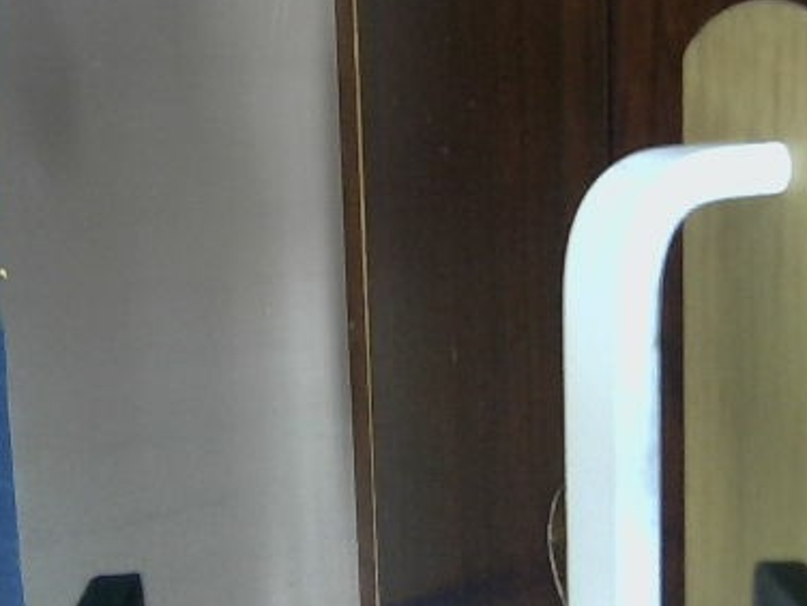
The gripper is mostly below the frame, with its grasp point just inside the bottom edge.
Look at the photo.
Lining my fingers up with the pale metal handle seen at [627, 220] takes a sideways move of 2 centimeters to the right.
